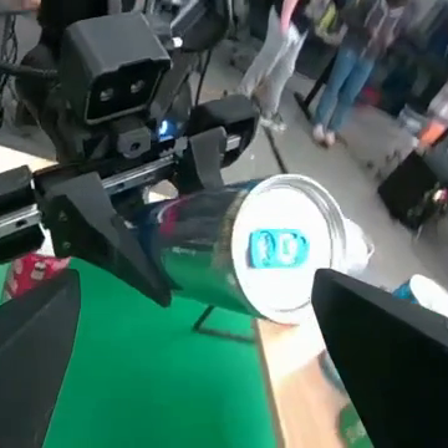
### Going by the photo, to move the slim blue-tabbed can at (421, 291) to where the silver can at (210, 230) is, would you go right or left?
left

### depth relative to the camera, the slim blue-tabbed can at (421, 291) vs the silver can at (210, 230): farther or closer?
farther

